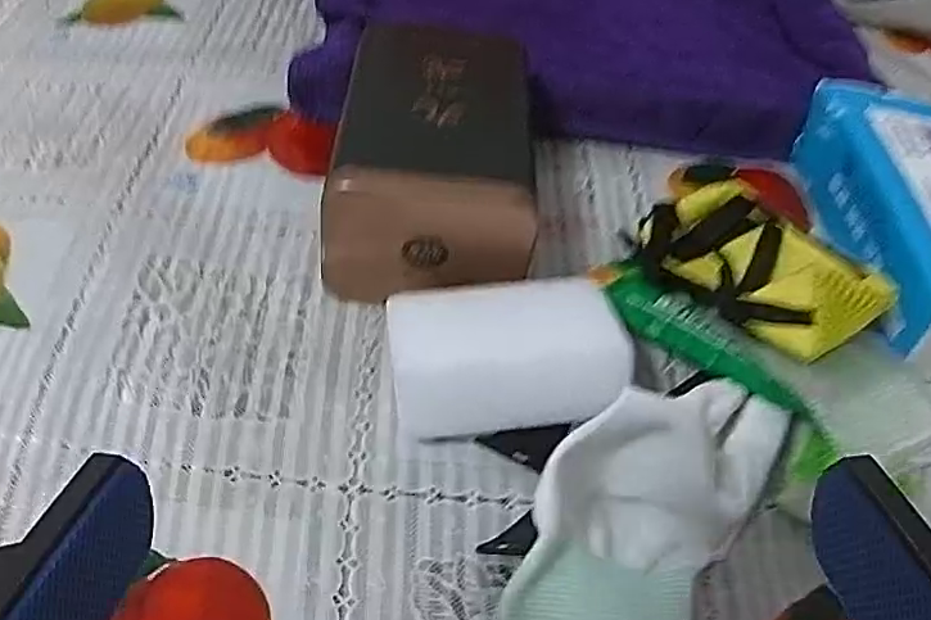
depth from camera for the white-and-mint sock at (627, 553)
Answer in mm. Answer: about 232 millimeters
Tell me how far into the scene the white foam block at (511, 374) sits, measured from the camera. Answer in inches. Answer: about 10.3 inches
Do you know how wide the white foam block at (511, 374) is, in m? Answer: about 0.051 meters
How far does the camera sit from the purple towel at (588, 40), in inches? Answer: about 19.3 inches
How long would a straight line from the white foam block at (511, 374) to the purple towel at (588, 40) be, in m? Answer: about 0.291 meters
